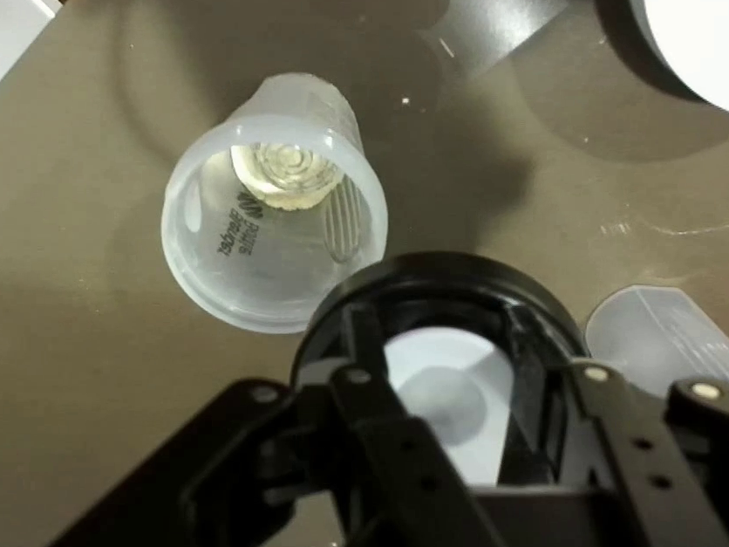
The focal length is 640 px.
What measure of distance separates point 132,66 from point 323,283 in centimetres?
17.3

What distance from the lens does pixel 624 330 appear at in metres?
0.402

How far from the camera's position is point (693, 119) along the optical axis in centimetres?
37.9

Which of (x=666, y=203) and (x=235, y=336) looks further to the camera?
(x=235, y=336)

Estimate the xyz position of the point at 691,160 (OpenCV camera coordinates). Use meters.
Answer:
(0.192, -0.066, 0.391)

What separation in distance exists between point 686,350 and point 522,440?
22.9cm

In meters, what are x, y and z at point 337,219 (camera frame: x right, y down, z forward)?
(-0.014, -0.028, 0.338)

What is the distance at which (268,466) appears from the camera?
114mm

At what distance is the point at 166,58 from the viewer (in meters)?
0.349

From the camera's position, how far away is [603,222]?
0.409 m

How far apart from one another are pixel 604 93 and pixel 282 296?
0.715 ft

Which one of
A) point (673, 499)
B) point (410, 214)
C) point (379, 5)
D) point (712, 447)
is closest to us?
point (673, 499)

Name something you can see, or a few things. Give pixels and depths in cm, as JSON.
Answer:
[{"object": "black lid", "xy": [451, 384], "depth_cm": 16.7}, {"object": "desk", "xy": [26, 366], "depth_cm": 44.9}, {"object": "open short bottle", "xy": [275, 235], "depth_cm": 34.0}]

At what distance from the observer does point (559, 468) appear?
0.129 metres

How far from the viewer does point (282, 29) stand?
0.345 m

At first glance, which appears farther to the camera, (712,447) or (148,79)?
(148,79)

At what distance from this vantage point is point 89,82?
1.162ft

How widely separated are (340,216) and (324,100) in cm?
6.0
